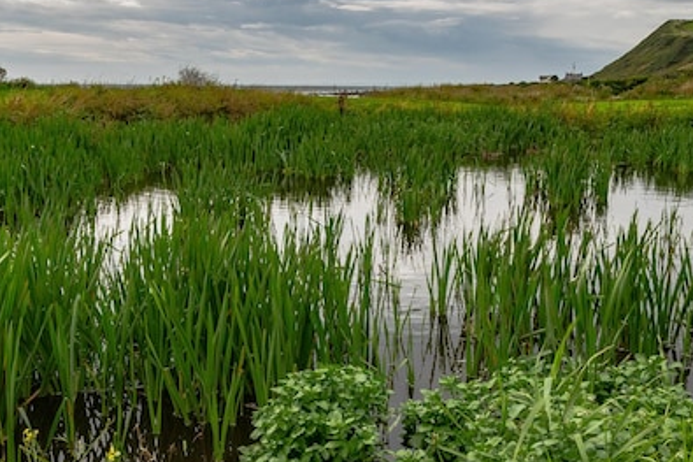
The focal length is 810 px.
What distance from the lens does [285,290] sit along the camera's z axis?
5.22 m

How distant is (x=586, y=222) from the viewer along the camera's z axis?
12191 mm

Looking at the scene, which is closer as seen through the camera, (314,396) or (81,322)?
(314,396)

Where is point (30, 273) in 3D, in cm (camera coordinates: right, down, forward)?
(-204, 27, 518)

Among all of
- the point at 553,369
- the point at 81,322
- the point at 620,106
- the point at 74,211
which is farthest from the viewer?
the point at 620,106

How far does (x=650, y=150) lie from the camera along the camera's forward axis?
723 inches

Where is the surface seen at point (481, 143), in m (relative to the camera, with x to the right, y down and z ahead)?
(3.32, -2.17, 20.00)

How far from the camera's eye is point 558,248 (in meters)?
6.12

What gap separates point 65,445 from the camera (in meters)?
4.98

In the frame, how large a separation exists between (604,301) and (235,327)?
2.76 m

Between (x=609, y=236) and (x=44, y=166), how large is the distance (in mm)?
7919

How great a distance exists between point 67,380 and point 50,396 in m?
0.77

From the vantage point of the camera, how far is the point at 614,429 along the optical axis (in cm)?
383

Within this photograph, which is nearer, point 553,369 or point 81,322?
point 553,369

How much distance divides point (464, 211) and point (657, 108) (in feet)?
55.5

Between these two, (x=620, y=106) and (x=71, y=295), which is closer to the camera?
(x=71, y=295)

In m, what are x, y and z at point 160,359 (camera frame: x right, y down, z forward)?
(-1.17, 0.80, 5.09)

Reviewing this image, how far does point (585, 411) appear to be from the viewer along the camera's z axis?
3.82 metres

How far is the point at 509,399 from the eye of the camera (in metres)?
4.30

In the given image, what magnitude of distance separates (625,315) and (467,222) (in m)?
5.90

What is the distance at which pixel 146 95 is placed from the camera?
25652 mm

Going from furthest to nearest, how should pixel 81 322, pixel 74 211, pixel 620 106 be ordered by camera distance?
pixel 620 106
pixel 74 211
pixel 81 322

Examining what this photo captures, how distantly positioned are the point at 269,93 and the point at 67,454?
87.0 ft
